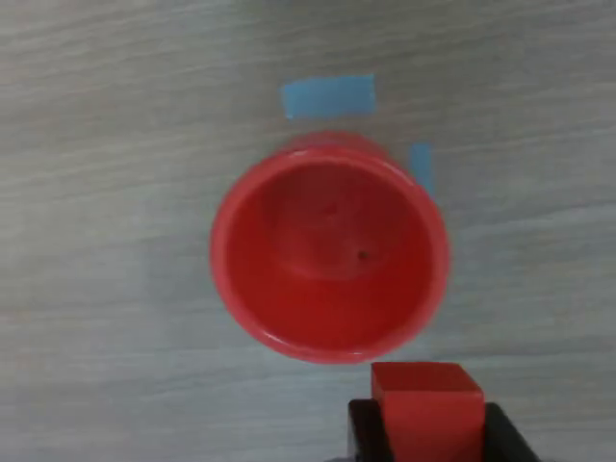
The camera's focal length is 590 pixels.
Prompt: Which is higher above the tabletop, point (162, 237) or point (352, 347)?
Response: Point (352, 347).

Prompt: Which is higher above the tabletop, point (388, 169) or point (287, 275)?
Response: Point (388, 169).

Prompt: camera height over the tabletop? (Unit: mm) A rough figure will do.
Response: 287 mm.

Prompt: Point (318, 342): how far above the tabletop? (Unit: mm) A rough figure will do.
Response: 68 mm.

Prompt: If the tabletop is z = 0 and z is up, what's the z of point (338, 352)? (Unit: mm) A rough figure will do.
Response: 73 mm.

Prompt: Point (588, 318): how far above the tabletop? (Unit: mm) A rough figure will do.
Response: 0 mm.

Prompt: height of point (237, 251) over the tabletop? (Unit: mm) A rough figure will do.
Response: 58 mm.

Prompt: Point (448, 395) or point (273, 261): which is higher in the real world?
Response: Point (448, 395).

